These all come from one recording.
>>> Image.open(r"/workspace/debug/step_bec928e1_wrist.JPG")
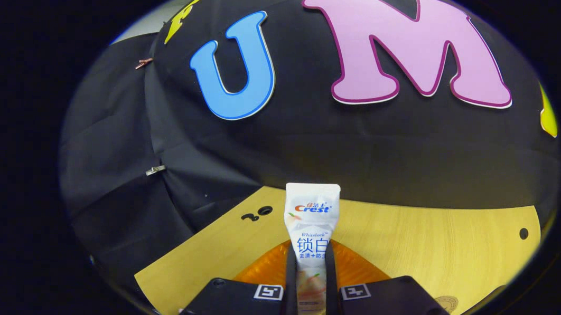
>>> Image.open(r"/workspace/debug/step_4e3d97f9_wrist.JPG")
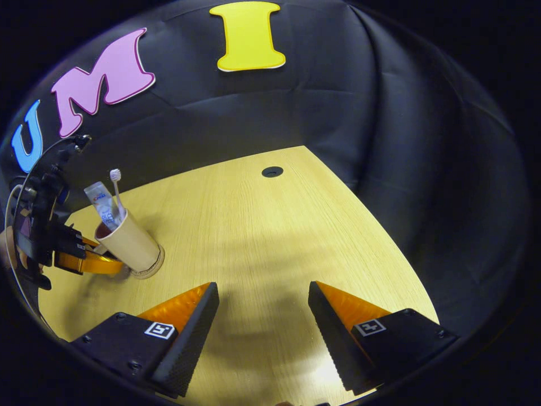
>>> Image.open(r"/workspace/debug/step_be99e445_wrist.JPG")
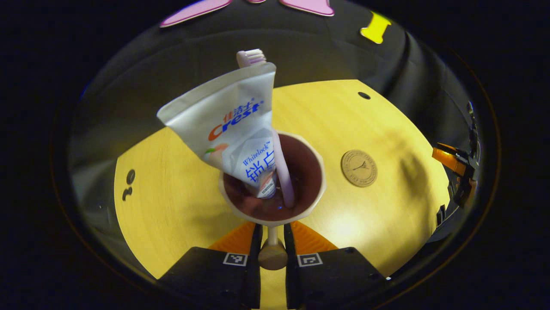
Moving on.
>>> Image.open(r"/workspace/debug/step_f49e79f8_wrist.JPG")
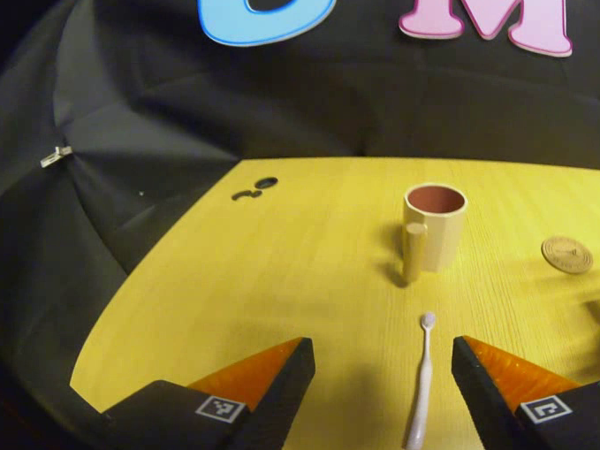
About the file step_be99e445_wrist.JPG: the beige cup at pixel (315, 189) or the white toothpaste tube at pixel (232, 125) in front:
white toothpaste tube
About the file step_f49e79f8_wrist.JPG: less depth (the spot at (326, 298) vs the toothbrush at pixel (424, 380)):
toothbrush at pixel (424, 380)
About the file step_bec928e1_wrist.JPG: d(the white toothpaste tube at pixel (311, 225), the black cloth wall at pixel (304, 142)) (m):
0.300
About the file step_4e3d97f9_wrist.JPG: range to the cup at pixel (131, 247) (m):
0.218
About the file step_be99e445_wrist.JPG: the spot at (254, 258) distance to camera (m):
0.065
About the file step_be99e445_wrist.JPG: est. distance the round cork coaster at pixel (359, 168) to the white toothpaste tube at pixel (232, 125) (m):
0.277
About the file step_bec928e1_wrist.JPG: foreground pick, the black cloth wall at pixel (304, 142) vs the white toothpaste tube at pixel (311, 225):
white toothpaste tube
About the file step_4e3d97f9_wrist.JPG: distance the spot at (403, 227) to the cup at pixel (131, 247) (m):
0.714
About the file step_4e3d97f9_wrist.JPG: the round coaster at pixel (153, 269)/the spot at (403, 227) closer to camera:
round coaster at pixel (153, 269)
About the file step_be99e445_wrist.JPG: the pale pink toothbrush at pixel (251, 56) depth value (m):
0.053
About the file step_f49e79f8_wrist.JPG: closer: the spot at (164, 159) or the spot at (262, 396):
spot at (262, 396)
